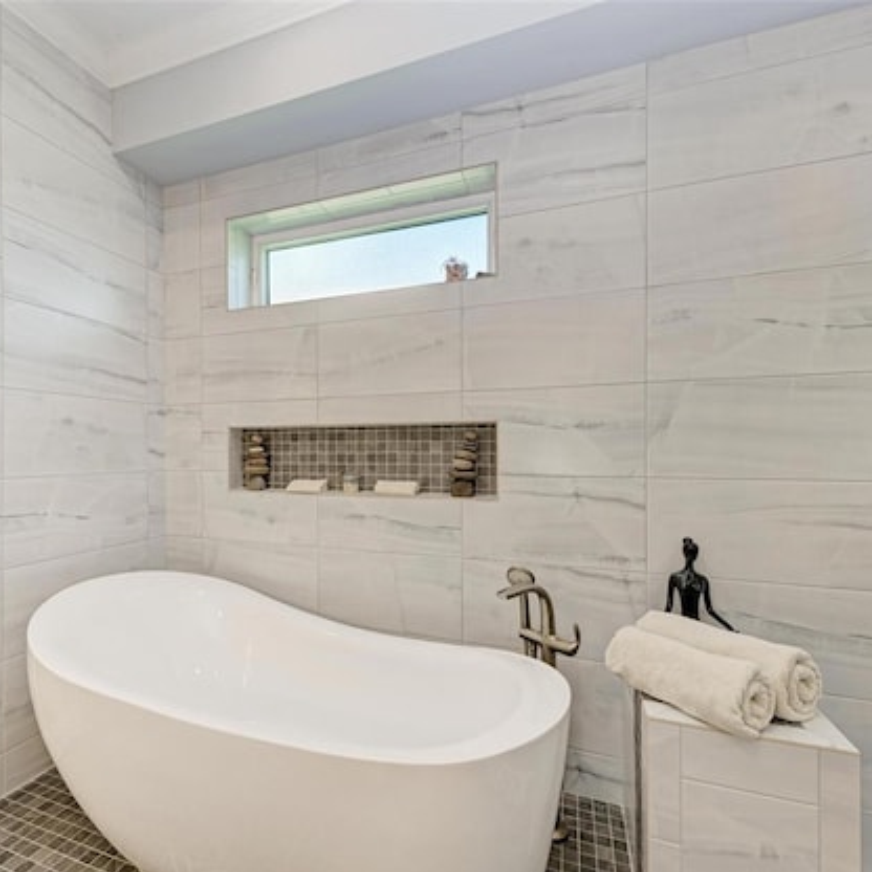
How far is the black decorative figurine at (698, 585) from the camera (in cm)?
161.1
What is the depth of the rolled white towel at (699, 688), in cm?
123.9
